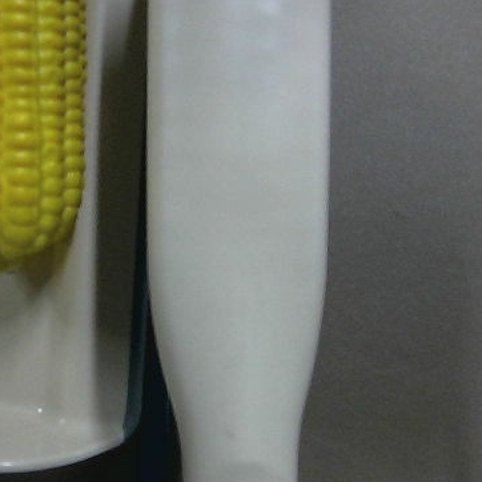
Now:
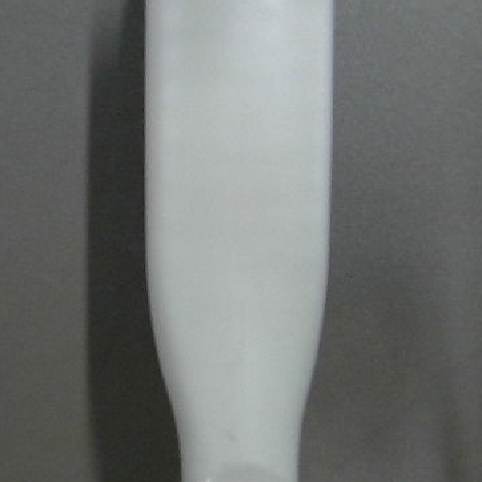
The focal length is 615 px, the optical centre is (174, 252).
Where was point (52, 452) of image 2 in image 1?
[398, 360]
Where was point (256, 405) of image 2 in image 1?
moved
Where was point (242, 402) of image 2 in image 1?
moved
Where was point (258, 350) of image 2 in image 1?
moved
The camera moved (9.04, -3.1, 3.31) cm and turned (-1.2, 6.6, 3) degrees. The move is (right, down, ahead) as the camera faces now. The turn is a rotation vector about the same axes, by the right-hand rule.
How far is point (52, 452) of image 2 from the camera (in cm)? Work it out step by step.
Same point in image 1: (398, 360)
Lens distortion: small
Corrected for the turn = (398, 360) rotated by (1.2, -6.6, -3) degrees = (325, 334)
Disparity in x = 325 - 52 = 273 px
Pixels from centre = 325 - 174 = 151 px
Depth = (focal length × move right - pixels from centre × move ahead) / disparity = (615 × 9.04 - 151 × 3.31) / 273 = (5559.6 - 499.81) / 273 = 5059.79 / 273 = 18.5 cm
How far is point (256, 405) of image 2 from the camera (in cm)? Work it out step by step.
Same point in image 1: it moved, so can't triangulate
Estimated depth ≈ 11.6 cm
